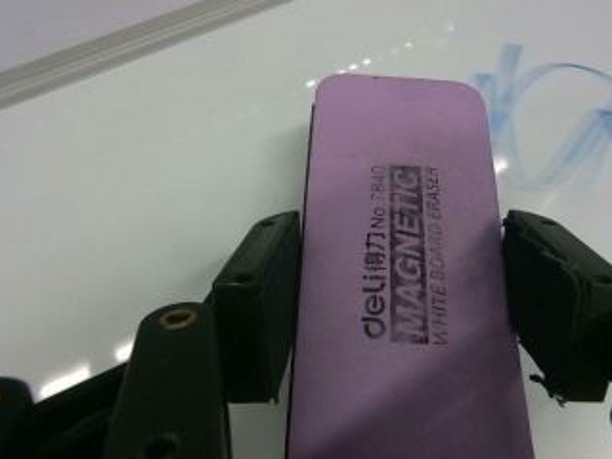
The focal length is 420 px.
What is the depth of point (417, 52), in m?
0.169
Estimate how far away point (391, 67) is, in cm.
16.6
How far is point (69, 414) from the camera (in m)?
0.060
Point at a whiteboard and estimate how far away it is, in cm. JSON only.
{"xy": [123, 174], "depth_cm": 14.5}
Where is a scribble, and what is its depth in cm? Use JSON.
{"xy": [597, 134], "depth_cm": 15.3}
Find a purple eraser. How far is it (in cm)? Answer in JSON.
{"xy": [406, 393], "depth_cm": 7.8}
